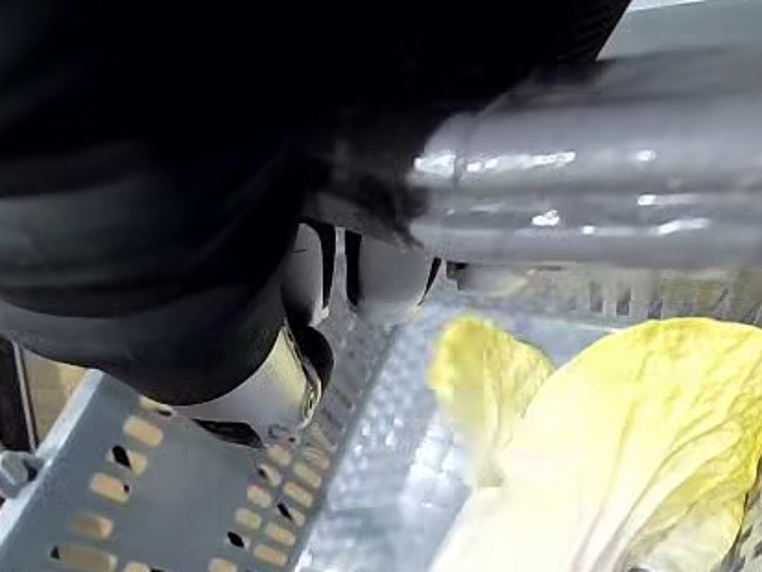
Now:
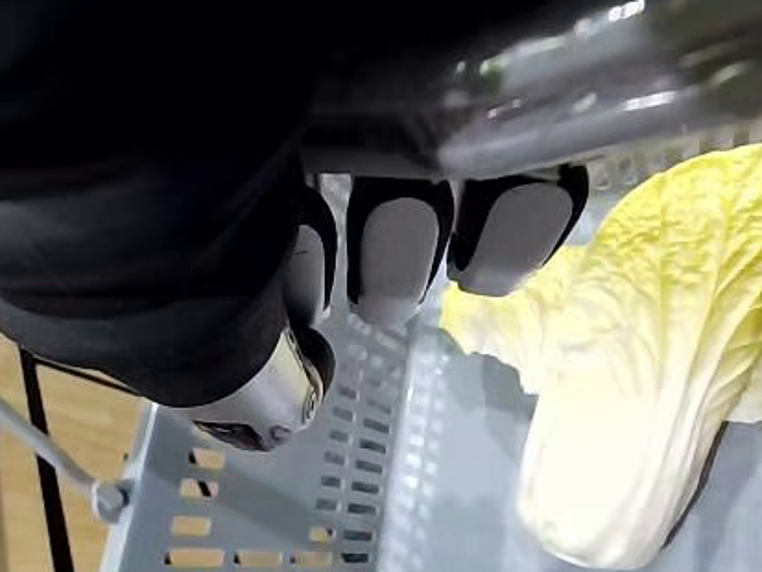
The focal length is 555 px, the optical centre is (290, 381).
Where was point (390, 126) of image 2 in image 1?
on the gripper
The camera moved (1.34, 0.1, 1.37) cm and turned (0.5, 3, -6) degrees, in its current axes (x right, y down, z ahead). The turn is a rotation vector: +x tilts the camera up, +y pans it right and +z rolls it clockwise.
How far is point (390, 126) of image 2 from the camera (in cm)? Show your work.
Match in image 1: it moves with the camera, so can't triangulate
Estimated depth: about 6.7 cm
